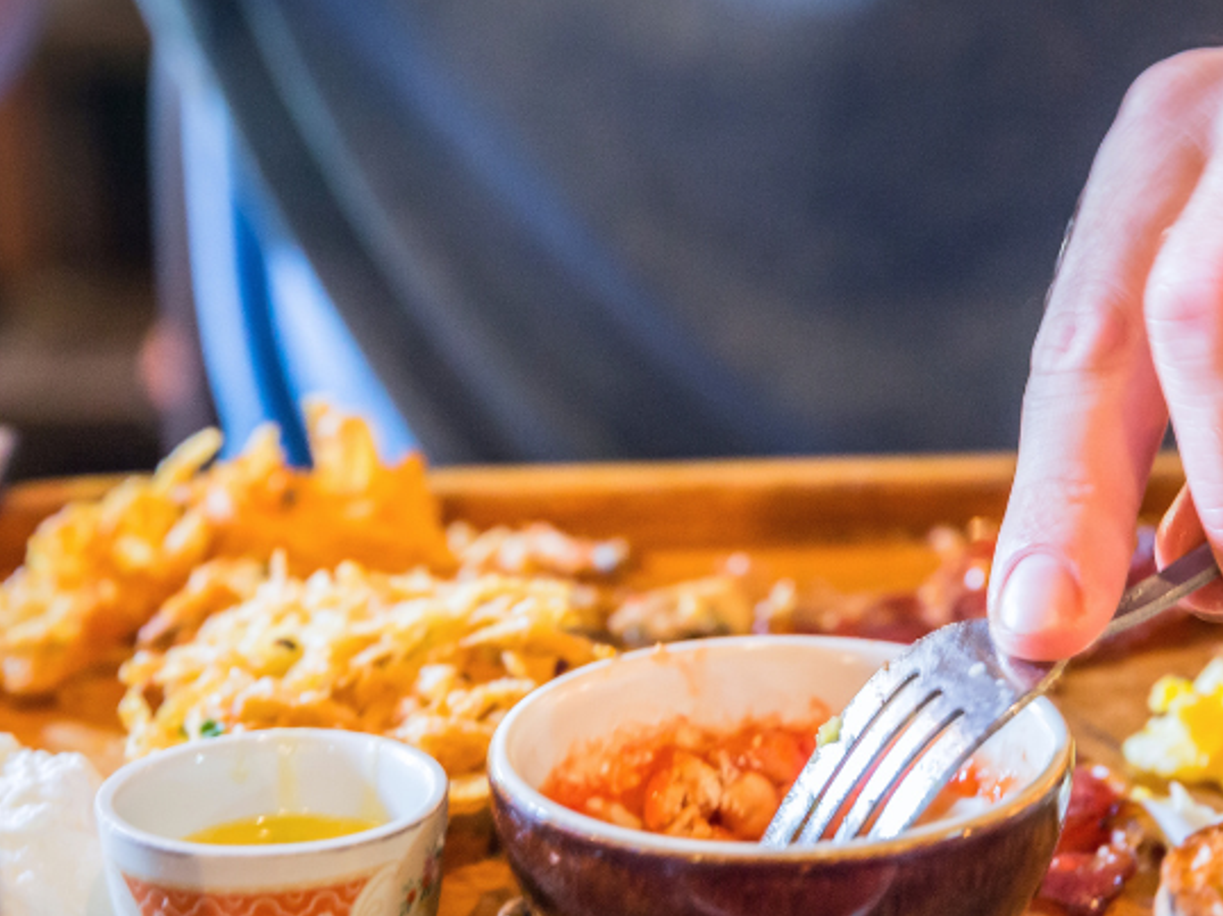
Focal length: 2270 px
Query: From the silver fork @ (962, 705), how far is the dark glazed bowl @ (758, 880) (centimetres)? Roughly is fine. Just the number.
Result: 5
